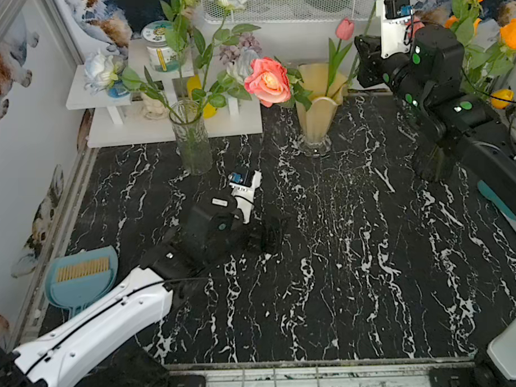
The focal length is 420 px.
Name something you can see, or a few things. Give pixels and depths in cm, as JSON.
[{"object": "clear jar green lid", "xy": [160, 55], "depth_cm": 93.3}, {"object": "small glass jar under shelf", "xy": [150, 109], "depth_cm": 117.4}, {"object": "yellow bottle under shelf", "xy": [209, 111], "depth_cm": 115.4}, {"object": "clear ribbed glass vase", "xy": [196, 154], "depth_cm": 101.1}, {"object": "white tiered shelf", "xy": [157, 93], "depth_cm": 89.0}]
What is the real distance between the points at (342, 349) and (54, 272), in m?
0.624
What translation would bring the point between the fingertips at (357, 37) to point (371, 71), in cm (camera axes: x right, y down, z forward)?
1.1, 7.3, -7.3
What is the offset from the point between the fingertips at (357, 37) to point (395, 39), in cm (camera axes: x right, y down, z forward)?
4.3, 2.5, -9.7
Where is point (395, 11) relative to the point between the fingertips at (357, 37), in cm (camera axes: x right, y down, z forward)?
3.3, -1.0, -13.2
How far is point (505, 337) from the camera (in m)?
0.623
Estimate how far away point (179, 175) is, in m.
1.069
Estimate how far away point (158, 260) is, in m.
0.591
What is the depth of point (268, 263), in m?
0.918
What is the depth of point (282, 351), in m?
0.806
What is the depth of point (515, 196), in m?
0.511
